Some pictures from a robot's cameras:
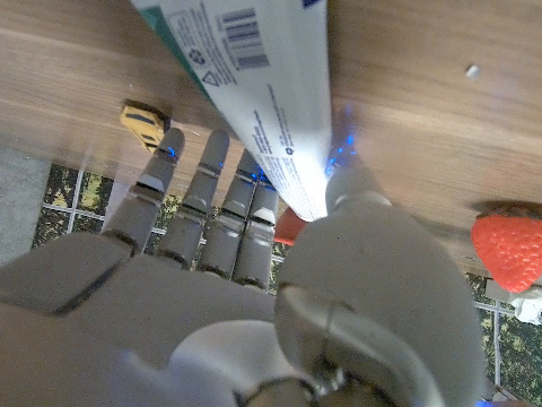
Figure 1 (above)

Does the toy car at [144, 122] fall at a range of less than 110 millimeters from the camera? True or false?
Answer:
false
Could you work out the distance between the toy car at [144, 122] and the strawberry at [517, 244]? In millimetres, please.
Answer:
246 millimeters
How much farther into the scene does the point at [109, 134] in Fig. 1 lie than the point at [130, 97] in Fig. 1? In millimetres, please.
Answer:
99 millimeters
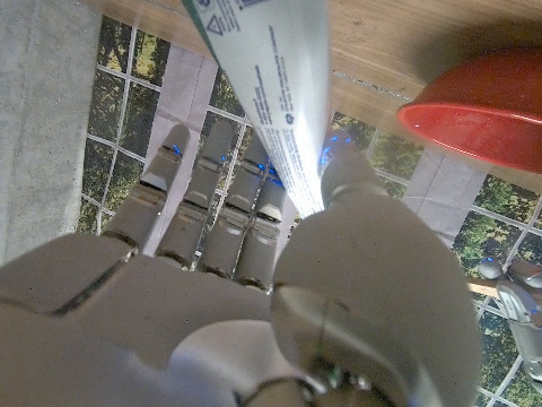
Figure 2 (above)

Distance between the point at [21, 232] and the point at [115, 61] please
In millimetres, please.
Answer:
550 millimeters
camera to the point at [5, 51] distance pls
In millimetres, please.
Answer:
512 millimeters
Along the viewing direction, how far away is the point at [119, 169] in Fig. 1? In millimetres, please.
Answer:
492 millimeters
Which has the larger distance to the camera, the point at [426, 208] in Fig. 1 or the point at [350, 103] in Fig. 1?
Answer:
the point at [426, 208] in Fig. 1
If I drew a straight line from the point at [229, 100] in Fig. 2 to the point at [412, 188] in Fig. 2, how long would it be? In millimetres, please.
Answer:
517 millimeters
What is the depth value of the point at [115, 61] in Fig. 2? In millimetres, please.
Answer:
722 millimeters
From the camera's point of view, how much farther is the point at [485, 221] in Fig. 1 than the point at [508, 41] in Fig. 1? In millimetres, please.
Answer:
111 millimeters
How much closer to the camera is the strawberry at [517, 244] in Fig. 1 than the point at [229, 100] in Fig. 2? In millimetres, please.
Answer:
524 millimeters
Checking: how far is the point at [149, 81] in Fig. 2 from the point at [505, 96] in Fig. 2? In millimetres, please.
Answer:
788 millimeters
